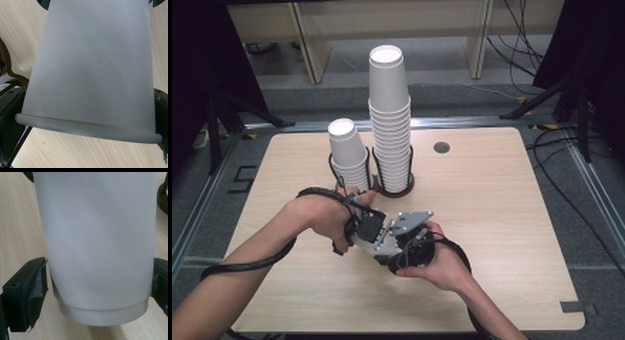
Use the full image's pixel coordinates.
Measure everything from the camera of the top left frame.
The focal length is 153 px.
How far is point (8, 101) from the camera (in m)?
0.077
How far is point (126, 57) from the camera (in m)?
0.064
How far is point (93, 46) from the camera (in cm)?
6.6
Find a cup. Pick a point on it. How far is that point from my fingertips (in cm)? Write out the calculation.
Where the fingertips would meet: at (82, 94), depth: about 11.4 cm
Cup: at (93, 70), depth: about 6.3 cm
Ahead = object depth - fingertip depth = 6.3 - 11.4 = -5.1 cm
Right of the fingertips: about 0.0 cm
Down from the fingertips: about -1.3 cm
Total distance = sqrt(ahead^2 + right^2 + down^2) = sqrt((-5.1)^2 + 0.0^2 + (-1.3)^2) = 5.3 cm
